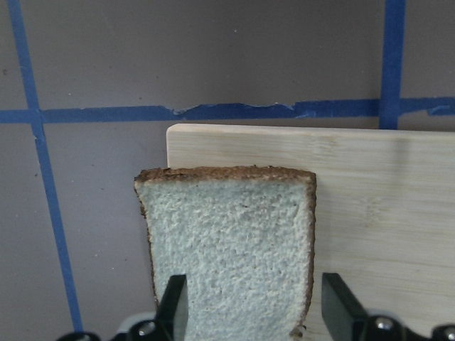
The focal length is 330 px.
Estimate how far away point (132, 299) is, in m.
0.266
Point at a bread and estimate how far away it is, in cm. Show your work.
Position in the image: (232, 227)
Edge pixels: (151, 253), (313, 253)
Size in the image = 313 − 151 = 162 px
True size ≈ 9.9 cm
Depth = focal length × true size / size in the image = 330 × 9.9 / 162 = 20.2 cm
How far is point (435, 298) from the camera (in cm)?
19.7
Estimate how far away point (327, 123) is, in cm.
19.7
